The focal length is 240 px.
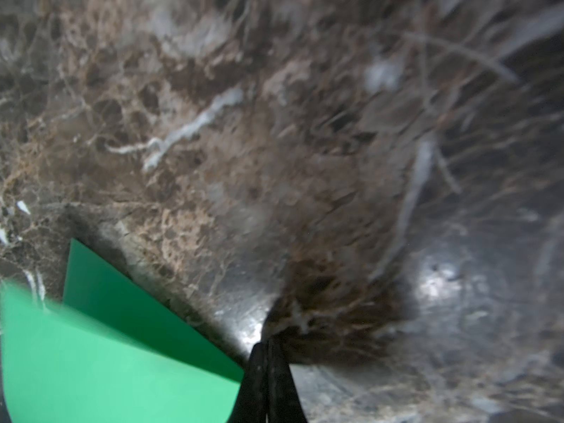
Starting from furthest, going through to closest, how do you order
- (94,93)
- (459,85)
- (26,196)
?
(26,196)
(94,93)
(459,85)

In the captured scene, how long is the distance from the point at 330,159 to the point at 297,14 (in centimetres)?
3.9

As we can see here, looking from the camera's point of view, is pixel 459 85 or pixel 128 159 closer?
pixel 459 85

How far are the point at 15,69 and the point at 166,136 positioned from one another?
0.076m

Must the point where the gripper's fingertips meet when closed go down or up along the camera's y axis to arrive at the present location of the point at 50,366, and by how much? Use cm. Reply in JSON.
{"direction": "down", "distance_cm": 3.8}

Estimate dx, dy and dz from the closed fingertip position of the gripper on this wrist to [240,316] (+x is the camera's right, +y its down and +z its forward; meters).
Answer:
(-0.010, -0.013, 0.001)

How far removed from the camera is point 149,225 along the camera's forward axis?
0.096m

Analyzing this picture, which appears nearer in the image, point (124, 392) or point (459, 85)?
point (459, 85)

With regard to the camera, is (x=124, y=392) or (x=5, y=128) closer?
(x=5, y=128)

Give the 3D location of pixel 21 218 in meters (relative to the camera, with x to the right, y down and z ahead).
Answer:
(-0.136, 0.003, 0.113)

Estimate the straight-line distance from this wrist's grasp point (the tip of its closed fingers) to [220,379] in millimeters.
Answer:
27

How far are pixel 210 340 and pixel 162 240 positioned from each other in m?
0.046

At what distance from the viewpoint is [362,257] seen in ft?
0.259

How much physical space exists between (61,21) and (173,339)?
126mm

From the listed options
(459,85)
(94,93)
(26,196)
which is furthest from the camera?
(26,196)

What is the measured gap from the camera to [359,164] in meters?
0.073

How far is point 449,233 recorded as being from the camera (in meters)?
0.072

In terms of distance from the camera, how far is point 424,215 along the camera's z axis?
0.072 m

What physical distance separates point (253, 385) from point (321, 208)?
5.4cm

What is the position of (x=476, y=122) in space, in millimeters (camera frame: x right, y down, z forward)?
(49, -21, 65)

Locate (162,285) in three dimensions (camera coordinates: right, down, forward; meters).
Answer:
(-0.054, 0.031, 0.102)

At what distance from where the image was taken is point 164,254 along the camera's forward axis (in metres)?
0.098

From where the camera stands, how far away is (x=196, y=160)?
0.278 ft

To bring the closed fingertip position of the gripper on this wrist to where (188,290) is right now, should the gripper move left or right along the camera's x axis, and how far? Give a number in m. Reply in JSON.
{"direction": "left", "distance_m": 0.033}

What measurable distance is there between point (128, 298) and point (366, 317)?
0.339ft

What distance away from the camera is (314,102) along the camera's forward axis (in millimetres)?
72

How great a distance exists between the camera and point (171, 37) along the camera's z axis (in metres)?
0.077
